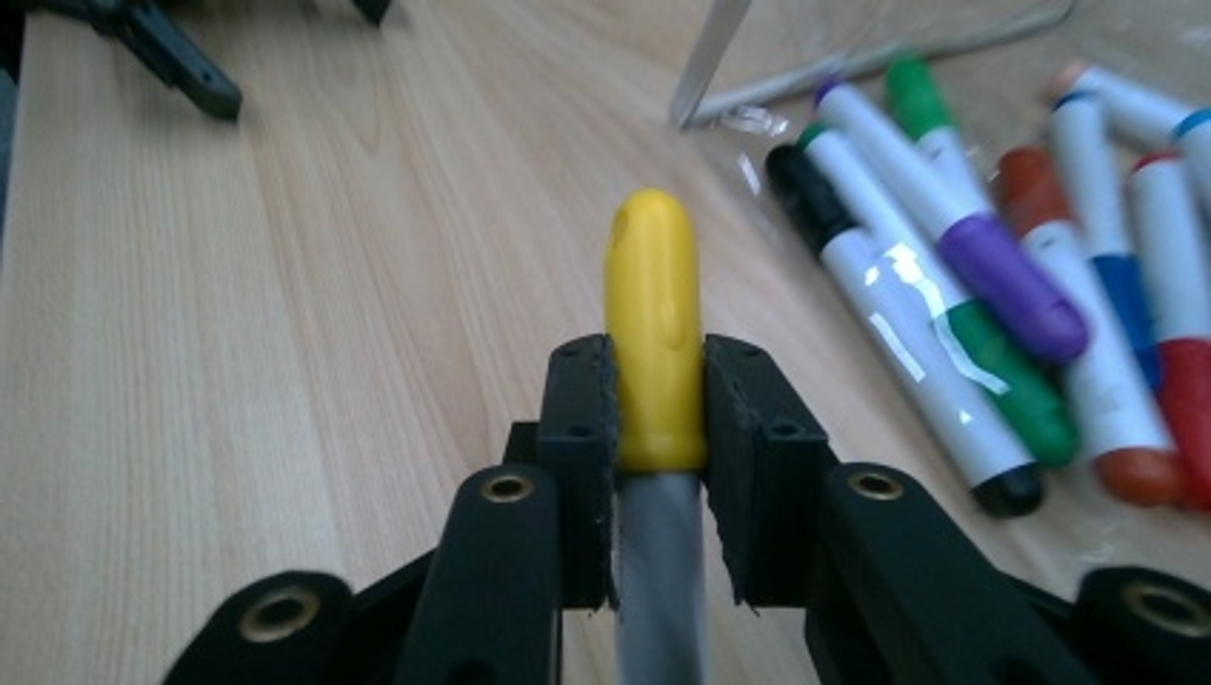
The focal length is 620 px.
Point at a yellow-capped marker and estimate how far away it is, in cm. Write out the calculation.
Position in the image: (652, 321)
Opposite edges: (606, 331), (701, 328)
Apparent size = sqrt((701 - 606)**2 + (331 - 328)**2) = 95 px
Real size ~ 1.6 cm
Depth = focal length * real size / apparent size = 620 * 1.6 / 95 = 10.4 cm
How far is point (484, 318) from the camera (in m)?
0.19
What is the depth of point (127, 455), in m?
0.17
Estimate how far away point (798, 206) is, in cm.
20.3
